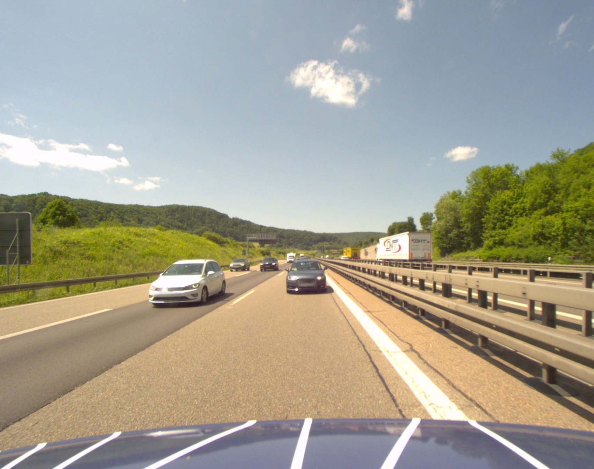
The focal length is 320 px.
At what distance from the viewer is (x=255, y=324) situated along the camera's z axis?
25.8 feet

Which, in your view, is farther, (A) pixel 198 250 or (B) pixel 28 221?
(A) pixel 198 250

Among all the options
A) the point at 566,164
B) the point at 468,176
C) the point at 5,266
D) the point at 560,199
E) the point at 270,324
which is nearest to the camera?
the point at 270,324

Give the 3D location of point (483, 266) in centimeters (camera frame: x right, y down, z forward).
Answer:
(2090, 363, 3465)

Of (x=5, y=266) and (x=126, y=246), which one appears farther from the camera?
(x=126, y=246)

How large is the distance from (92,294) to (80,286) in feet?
2.30

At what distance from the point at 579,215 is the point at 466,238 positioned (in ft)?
65.9

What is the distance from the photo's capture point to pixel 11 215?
50.0 feet

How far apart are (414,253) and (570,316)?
30.9 m

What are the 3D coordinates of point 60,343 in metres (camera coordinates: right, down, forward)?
(-4.90, 2.30, 6.65)

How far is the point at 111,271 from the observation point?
24.9 m

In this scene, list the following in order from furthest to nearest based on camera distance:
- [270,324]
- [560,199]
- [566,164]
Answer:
1. [566,164]
2. [560,199]
3. [270,324]

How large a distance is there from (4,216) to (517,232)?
4321 cm

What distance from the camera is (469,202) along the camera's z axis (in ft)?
150

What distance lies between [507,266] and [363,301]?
2646cm

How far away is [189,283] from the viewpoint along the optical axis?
10706mm

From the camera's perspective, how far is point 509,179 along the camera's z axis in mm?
42623

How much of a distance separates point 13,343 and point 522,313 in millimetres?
9490

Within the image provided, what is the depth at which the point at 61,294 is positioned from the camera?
51.8 feet

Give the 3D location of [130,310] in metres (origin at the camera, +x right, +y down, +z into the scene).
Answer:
(-5.69, 2.65, 11.00)

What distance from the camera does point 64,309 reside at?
11960 mm

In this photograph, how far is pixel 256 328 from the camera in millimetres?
7454

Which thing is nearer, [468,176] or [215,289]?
[215,289]
